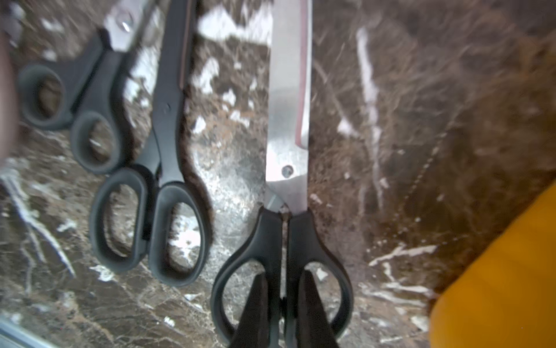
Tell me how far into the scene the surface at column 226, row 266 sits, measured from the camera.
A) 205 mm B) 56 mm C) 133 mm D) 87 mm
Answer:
D
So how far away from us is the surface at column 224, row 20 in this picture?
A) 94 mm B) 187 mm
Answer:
A
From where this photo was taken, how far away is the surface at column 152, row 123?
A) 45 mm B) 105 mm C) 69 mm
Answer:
B
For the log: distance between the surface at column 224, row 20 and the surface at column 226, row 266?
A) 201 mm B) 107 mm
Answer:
B
